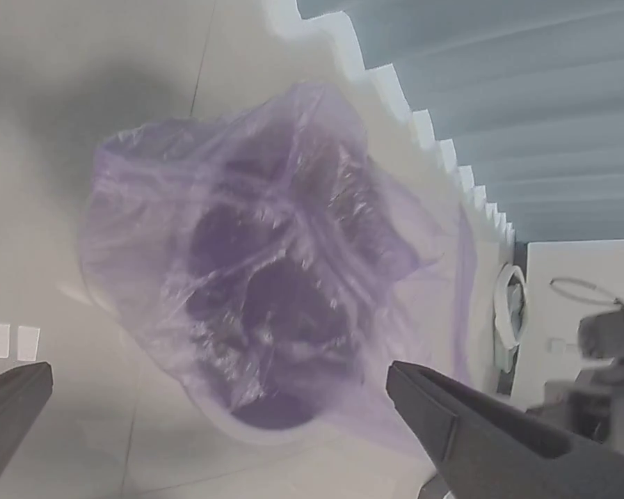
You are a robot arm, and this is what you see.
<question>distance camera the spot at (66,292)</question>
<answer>32.2 cm</answer>
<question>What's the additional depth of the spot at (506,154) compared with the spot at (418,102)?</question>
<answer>24.2 cm</answer>
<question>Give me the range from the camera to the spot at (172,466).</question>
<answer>43.6 cm</answer>
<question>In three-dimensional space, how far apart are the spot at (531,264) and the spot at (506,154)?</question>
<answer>129.8 cm</answer>
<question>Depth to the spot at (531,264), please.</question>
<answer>211.6 cm</answer>
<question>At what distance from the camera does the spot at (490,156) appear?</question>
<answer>113.2 cm</answer>
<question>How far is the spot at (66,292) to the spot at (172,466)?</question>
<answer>28.7 cm</answer>
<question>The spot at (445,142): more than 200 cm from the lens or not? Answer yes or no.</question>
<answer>no</answer>
